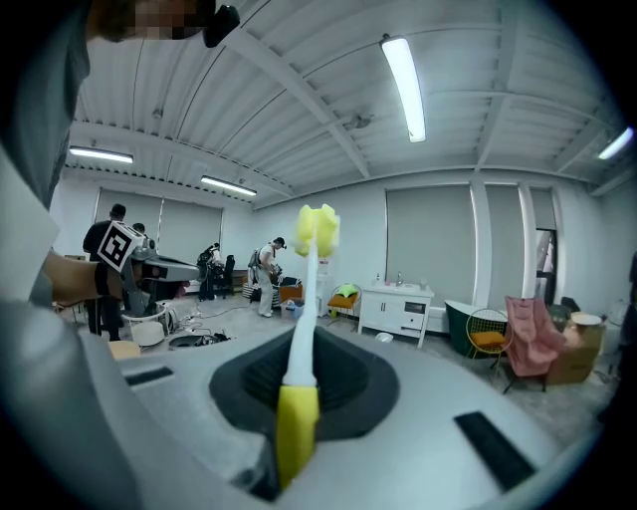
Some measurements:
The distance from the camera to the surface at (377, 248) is 2.58m.
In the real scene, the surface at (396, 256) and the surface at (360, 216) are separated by 1.01m, point to point.
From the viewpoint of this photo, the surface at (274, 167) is 2.61m away.
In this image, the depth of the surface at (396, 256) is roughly 2.45m.
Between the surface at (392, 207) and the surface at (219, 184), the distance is 3.31m.
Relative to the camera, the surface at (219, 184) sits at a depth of 2.49m.
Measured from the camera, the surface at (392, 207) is 2.50m away.
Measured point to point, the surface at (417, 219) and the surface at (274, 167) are 2.79m apart.
